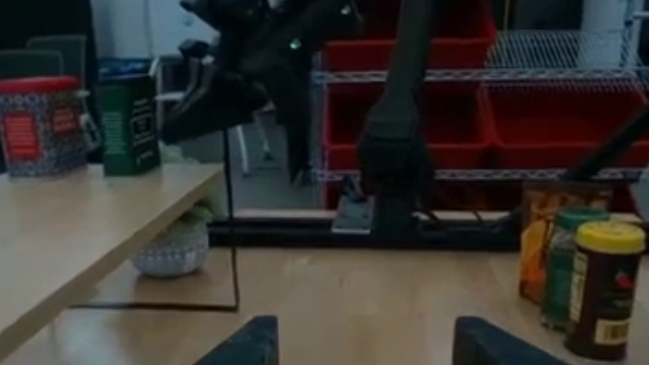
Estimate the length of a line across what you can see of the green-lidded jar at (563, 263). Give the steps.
Real size ~ 11.4 cm
Edges: (542, 320), (586, 207)
Size in pixels = sqrt((586 - 542)**2 + (320 - 207)**2) = 121 px
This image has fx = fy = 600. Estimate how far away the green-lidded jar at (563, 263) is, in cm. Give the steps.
Distance from the camera = focal length * real size / size in pixels = 600 * 11.4 / 121 = 56.5 cm
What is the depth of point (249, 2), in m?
0.483
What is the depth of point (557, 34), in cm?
228.4
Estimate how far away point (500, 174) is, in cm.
201.0
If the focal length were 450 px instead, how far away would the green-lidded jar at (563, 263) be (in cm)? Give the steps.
Distance from the camera = focal length * real size / size in pixels = 450 * 11.4 / 121 = 42.4 cm
